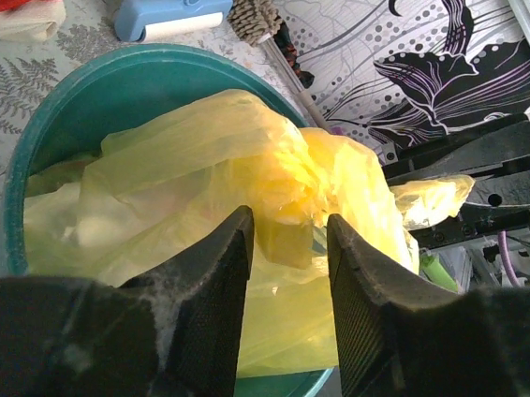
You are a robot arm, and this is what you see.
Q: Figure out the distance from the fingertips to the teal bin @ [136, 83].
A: Around 166 millimeters.
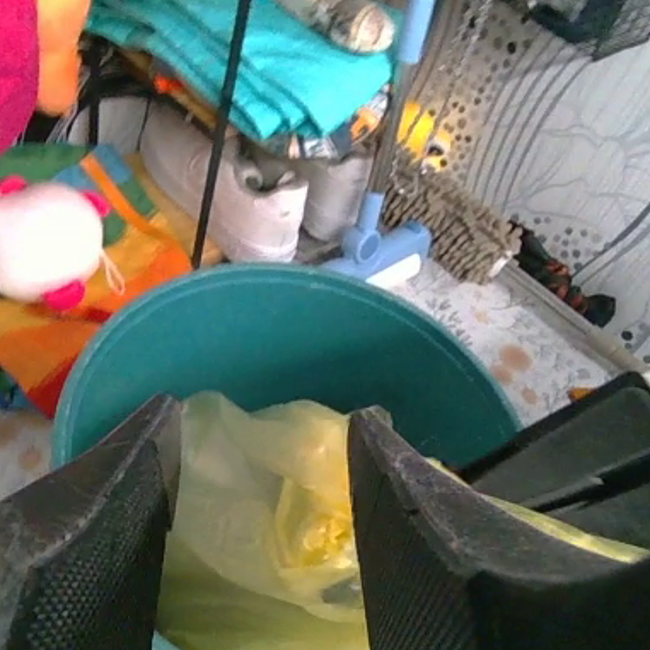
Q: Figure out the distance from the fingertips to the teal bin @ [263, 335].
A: Around 278 millimeters.
